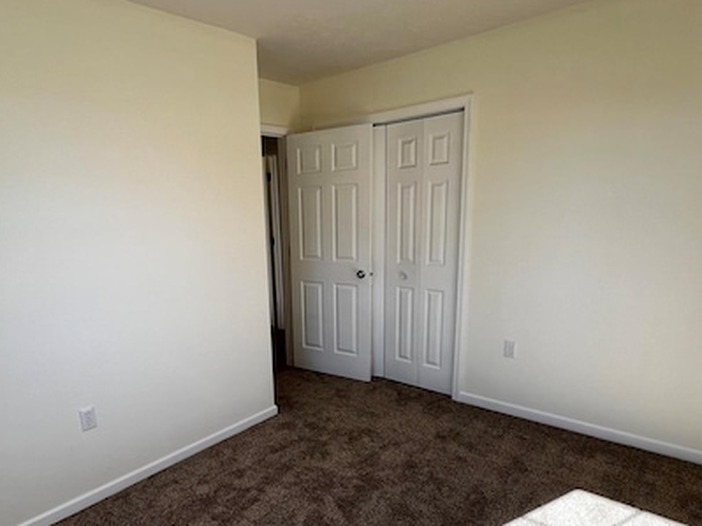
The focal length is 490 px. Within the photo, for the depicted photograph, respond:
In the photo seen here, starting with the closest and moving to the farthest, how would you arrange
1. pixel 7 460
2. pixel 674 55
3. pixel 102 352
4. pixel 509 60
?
pixel 7 460 → pixel 102 352 → pixel 674 55 → pixel 509 60

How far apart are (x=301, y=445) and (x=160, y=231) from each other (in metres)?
1.48

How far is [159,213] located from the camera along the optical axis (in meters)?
2.46

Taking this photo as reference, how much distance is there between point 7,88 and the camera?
6.14 feet

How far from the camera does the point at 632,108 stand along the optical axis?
109 inches

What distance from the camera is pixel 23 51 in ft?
6.30

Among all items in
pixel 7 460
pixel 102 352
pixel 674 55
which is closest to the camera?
pixel 7 460

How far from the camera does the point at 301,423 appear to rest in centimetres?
311

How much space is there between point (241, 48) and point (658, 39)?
6.93 ft

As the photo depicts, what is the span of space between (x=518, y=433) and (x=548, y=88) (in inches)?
79.2

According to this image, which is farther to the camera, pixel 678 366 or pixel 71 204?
pixel 678 366

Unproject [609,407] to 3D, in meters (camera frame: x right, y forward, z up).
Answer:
(1.46, 2.96, -0.85)

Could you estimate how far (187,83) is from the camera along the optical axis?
259cm

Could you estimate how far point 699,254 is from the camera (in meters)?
2.64

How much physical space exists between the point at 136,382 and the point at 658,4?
315cm

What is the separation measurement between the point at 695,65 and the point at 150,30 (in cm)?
258

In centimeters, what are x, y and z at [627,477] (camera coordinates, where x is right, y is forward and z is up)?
(137, 257, -110)

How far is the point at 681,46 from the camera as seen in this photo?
8.64ft

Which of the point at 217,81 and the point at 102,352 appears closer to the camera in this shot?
the point at 102,352

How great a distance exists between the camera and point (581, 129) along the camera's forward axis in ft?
9.62

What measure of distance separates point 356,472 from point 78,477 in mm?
1414

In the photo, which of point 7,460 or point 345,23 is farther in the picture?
point 345,23

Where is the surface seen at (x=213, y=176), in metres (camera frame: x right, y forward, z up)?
(-0.80, 2.75, 0.48)
